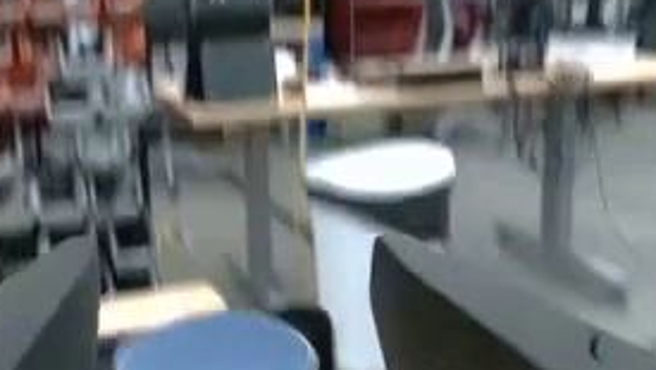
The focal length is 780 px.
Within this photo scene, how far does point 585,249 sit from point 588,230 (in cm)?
21.6

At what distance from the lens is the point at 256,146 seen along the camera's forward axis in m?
2.744

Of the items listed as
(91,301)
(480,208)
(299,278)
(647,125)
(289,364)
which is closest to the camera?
(91,301)

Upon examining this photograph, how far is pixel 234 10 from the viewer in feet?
7.422

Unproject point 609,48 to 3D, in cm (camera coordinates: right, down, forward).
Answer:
(99.1, -49.9, 302.6)

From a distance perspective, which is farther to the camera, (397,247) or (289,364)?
(289,364)

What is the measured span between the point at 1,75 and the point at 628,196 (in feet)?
9.665

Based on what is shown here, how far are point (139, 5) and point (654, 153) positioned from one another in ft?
10.880

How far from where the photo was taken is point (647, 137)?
4915 mm

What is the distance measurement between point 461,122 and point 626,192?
4.468 ft

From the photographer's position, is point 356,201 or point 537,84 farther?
point 537,84

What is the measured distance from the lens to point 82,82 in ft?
6.986

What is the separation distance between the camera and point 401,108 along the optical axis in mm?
2448

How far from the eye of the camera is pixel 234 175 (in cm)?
416.9

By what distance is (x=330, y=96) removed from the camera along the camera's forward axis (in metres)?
2.459

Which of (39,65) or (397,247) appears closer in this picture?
(397,247)

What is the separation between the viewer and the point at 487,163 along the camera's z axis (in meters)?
4.397

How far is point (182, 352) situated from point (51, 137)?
173.1 cm

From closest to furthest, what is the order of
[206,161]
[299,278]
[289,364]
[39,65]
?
1. [289,364]
2. [39,65]
3. [299,278]
4. [206,161]

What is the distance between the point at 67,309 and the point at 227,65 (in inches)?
88.36

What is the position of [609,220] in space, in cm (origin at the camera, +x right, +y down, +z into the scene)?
(115.8, 14.3, 360.3)

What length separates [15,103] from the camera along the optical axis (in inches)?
82.40

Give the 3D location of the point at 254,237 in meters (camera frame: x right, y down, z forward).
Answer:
(-0.278, 0.191, 2.843)
